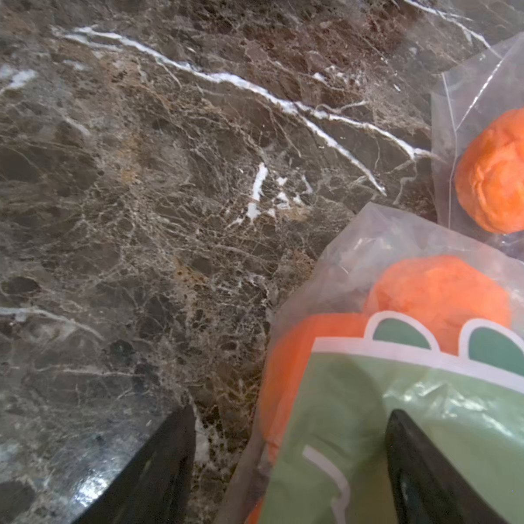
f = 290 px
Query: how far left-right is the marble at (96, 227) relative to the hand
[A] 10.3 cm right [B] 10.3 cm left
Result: B
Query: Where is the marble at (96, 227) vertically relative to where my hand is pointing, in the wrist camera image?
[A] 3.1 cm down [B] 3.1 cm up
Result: B
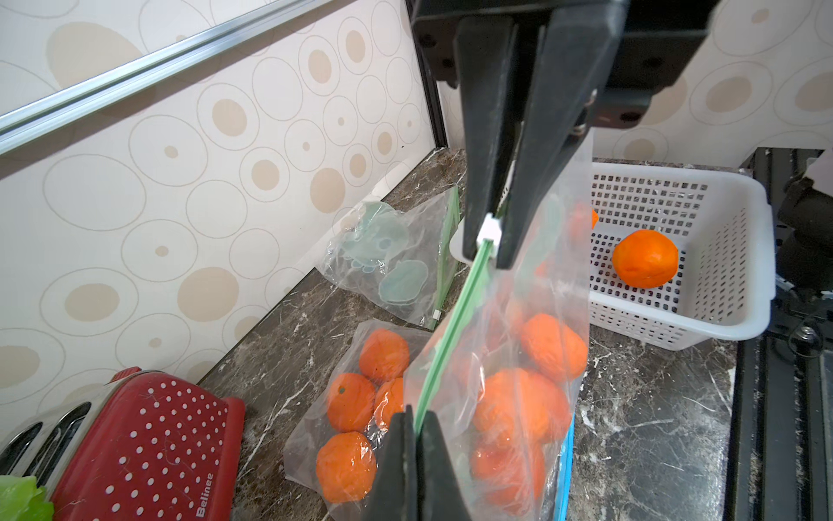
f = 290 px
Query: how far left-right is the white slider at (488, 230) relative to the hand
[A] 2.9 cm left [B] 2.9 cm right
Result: B
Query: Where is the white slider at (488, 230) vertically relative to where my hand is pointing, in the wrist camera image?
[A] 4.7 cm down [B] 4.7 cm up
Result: B
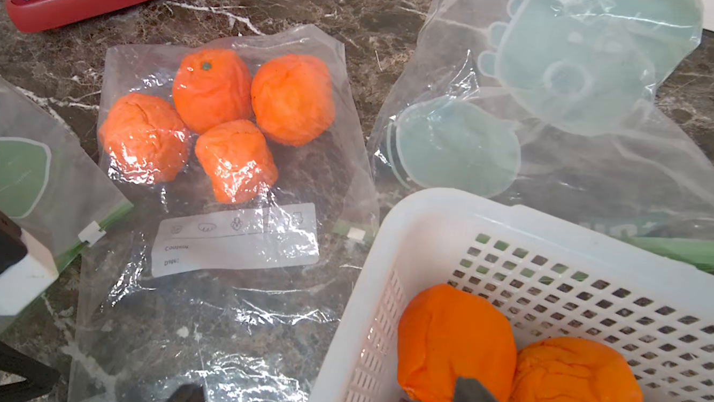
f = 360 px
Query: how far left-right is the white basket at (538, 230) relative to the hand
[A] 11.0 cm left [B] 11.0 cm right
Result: B
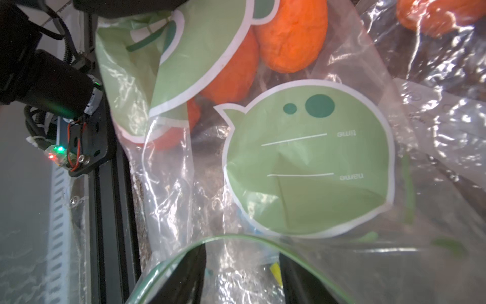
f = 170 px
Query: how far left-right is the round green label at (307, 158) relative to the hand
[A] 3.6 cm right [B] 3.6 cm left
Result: A
